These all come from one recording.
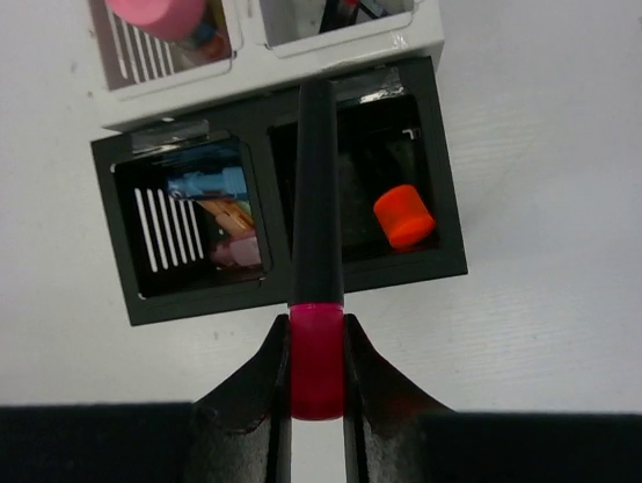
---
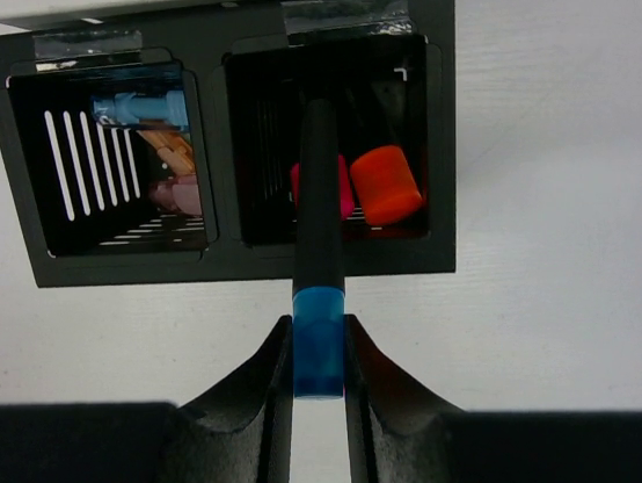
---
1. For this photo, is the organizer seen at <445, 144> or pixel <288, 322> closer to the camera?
pixel <288, 322>
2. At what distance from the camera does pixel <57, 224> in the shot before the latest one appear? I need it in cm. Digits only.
40.9
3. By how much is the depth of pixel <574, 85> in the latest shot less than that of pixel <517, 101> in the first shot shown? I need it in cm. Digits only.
5.3
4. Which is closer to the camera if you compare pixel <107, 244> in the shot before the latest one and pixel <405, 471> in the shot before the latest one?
pixel <405, 471> in the shot before the latest one
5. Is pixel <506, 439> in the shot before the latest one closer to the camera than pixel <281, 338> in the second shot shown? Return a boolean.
true
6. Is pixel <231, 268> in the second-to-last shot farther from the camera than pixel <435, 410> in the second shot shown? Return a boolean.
true
